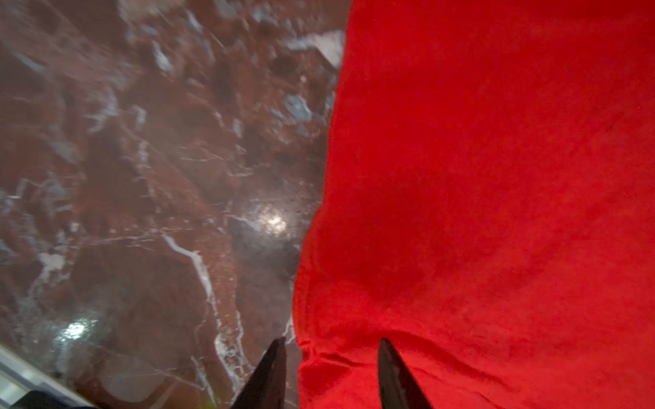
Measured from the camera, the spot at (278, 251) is 11 cm away.
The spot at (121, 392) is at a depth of 15 cm.
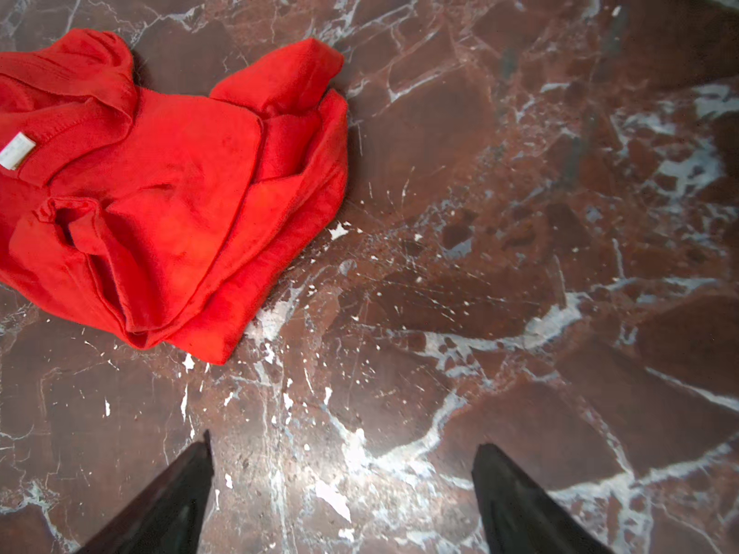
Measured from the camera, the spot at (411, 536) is 18 cm away.
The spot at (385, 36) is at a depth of 21 cm.
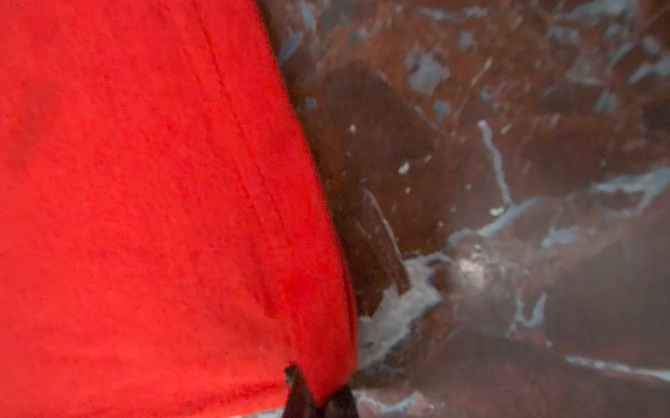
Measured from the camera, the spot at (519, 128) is 7 cm away.
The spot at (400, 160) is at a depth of 8 cm.
